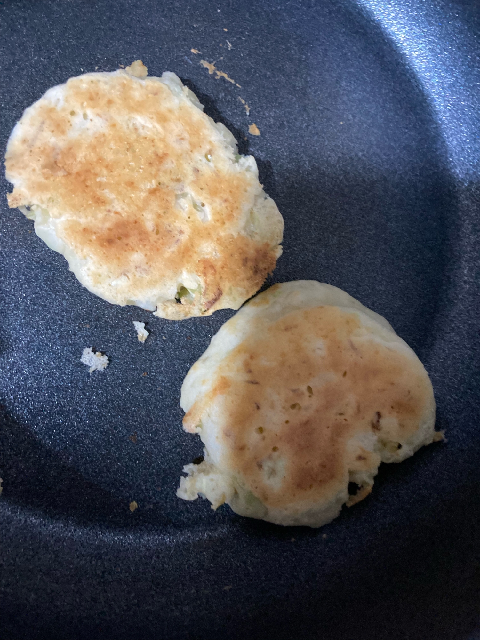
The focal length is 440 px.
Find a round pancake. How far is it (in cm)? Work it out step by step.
Location: (143, 194)
Edges: (32, 106), (260, 284)
Size in pixels = sqrt((260 - 32)**2 + (284 - 106)**2) = 289 px
Real size ~ 10.0 cm
Distance = focal length * real size / size in pixels = 440 * 10.0 / 289 = 15.2 cm
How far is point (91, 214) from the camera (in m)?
0.150
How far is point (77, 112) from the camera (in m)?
0.150
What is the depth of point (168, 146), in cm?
15.2
